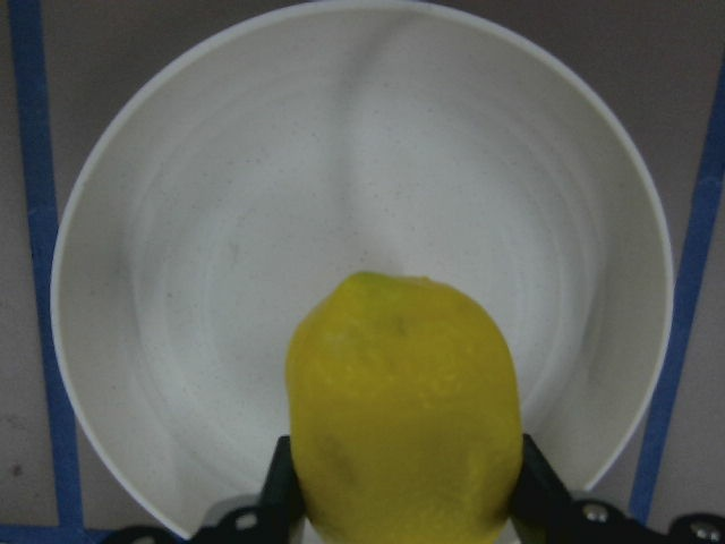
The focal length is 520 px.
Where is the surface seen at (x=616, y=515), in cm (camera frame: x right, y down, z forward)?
(5.1, 5.1, 10.8)

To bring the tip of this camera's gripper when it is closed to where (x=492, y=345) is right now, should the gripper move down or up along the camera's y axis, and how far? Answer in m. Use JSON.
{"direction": "up", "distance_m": 0.041}

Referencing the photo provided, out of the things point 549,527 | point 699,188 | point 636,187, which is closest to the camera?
point 549,527

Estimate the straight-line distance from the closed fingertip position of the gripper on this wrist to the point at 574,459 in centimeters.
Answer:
7.1

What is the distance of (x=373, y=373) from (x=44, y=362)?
14.1 centimetres

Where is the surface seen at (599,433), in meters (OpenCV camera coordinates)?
(0.082, 0.059, 0.185)

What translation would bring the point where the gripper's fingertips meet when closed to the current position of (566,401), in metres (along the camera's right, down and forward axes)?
(0.063, -0.010, 0.035)

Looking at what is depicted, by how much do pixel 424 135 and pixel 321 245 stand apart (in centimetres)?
5.1

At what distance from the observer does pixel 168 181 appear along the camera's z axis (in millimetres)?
170

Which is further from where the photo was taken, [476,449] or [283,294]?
[283,294]

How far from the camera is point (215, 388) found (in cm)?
19.3

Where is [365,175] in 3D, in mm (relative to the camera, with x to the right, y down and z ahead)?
(-1, -32, 177)

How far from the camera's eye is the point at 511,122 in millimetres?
169

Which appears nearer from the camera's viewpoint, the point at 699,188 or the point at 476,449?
the point at 476,449

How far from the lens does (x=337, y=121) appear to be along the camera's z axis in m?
0.171

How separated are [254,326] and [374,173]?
0.069 m

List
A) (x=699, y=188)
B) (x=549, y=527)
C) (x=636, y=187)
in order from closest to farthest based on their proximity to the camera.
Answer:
(x=549, y=527) < (x=636, y=187) < (x=699, y=188)

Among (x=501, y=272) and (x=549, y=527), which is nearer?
(x=549, y=527)

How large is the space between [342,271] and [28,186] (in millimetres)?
110

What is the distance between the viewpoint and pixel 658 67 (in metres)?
0.175

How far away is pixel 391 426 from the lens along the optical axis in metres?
0.120

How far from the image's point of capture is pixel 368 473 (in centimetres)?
12.2

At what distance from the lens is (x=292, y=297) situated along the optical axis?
0.612 feet

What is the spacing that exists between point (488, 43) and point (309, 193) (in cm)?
7.2

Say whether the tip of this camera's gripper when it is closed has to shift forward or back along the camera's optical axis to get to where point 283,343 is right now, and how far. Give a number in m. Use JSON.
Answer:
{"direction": "forward", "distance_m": 0.031}

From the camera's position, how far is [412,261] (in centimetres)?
18.5

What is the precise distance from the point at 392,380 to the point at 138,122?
104mm
